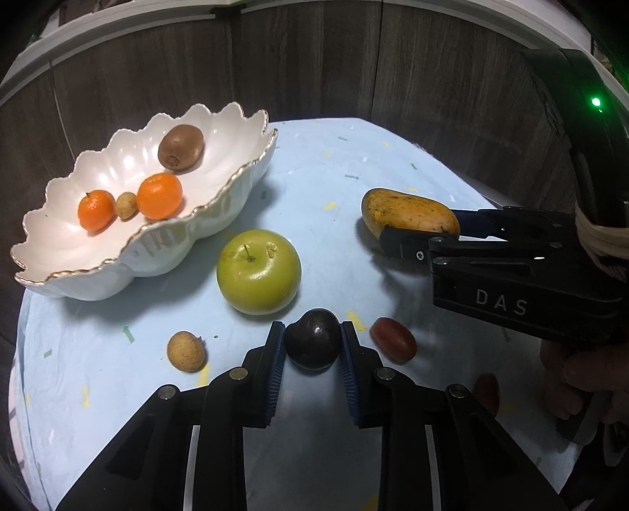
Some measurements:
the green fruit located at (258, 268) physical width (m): 0.045
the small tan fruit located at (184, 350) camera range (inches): 4.3
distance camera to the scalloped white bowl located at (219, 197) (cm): 12.1
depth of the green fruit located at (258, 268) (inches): 4.7
